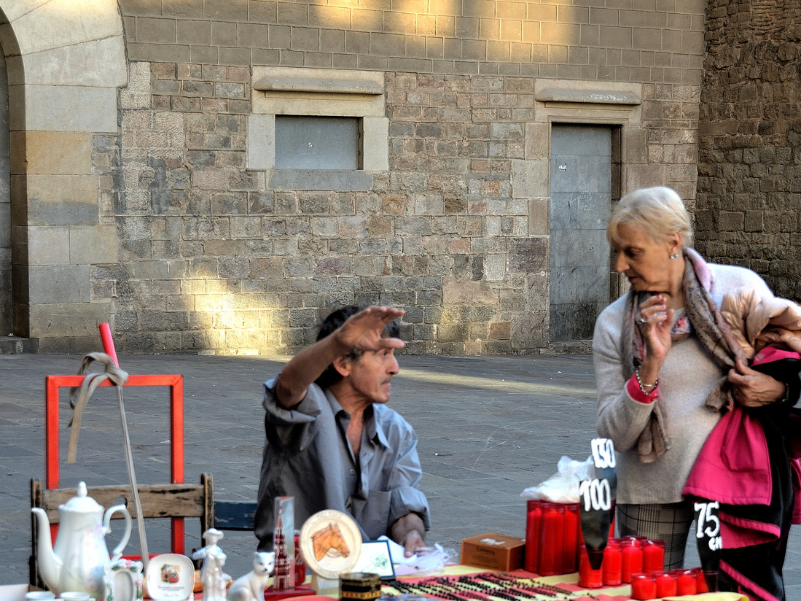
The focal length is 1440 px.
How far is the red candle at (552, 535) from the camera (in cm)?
328.9
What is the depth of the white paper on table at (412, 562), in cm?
334.8
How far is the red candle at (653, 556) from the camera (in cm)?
320.9
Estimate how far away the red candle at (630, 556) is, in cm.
318.0
